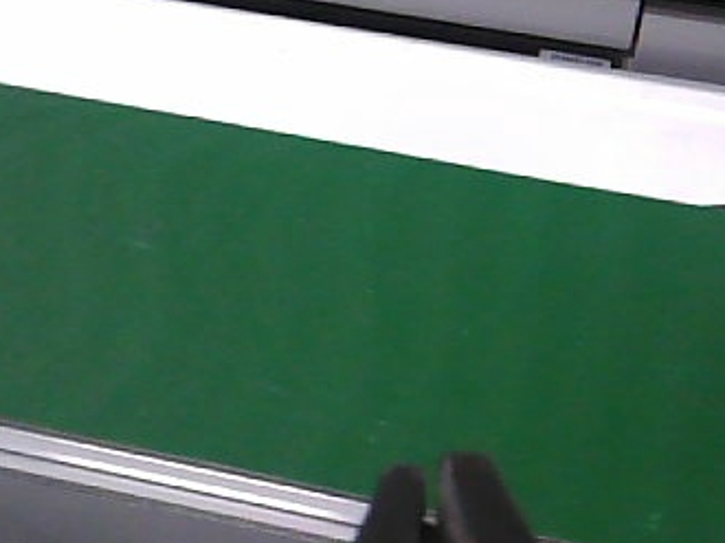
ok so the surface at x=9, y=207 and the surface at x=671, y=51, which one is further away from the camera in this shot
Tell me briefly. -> The surface at x=671, y=51, I'd say.
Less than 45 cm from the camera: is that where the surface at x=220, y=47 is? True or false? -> False
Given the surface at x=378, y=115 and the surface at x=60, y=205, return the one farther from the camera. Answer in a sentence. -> The surface at x=378, y=115 is the farther one.
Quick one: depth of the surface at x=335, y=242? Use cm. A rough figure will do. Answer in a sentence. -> Its depth is about 37 cm.
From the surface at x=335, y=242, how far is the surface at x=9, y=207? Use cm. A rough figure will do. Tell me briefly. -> Best guess: 11 cm.
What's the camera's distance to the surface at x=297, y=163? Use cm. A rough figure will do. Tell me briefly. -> 40 cm or so.
